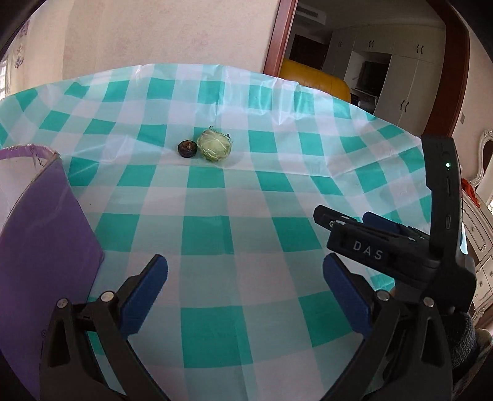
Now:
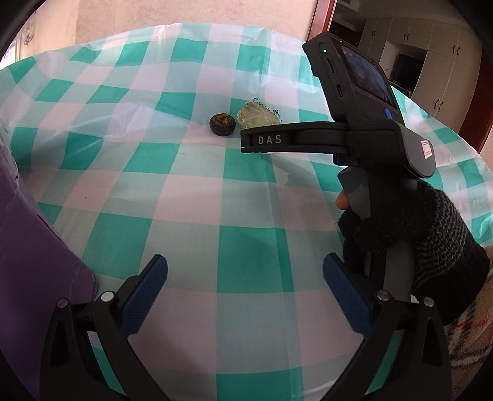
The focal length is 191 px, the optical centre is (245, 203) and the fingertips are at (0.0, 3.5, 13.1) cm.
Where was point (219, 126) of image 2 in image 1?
[185, 150]
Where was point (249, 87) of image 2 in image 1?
[208, 116]
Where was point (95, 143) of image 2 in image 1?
[93, 165]
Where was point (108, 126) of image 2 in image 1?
[102, 153]
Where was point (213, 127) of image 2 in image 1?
[180, 151]
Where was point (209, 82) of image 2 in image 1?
[176, 114]
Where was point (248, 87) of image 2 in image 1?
[207, 116]
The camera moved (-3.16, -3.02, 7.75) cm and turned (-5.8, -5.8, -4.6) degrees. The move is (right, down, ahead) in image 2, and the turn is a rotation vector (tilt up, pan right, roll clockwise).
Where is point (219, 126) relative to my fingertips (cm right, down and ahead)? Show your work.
Same point in image 1: (185, 150)
Lens distortion: too large to triangulate
Estimated depth ≈ 23.8 cm
Right of the camera ≈ -3.5 cm
Down from the camera ≈ -10.3 cm
From the fingertips = (right, down, depth) − fingertips = (-3.5, -10.3, 23.8) − (0.0, 3.5, 13.1) = (-3.5, -13.8, 10.7) cm
Between the fingers? no
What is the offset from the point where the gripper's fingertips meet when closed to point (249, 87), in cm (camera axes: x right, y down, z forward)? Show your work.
Same point in image 1: (208, 116)
Lens distortion: too large to triangulate
Estimated depth ≈ 27.3 cm
Right of the camera ≈ 0.6 cm
Down from the camera ≈ -19.0 cm
From the fingertips = (right, down, depth) − fingertips = (0.6, -19.0, 27.3) − (0.0, 3.5, 13.1) = (0.6, -22.5, 14.2) cm
Between the fingers? no
